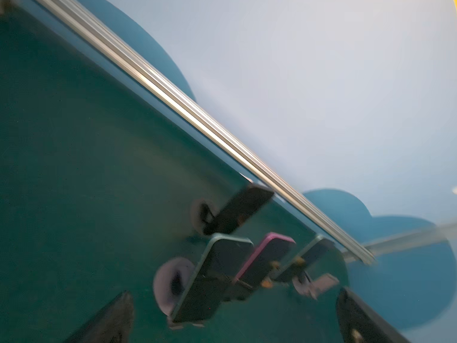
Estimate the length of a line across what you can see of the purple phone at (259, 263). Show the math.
Physical size: about 13.7 cm
Edge pixels: (229, 300), (283, 235)
Apparent size = sqrt((283 - 229)^2 + (300 - 235)^2) = 85 px
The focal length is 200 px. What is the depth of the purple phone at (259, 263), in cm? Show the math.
Depth = focal length * physical size / apparent size = 200 * 13.7 / 85 = 32.2 cm
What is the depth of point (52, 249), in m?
0.26
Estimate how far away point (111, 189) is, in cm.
33.1
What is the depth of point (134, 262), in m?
0.31
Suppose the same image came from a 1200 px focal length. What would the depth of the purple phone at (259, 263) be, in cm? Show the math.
Depth = focal length * physical size / apparent size = 1200 * 13.7 / 85 = 193.4 cm
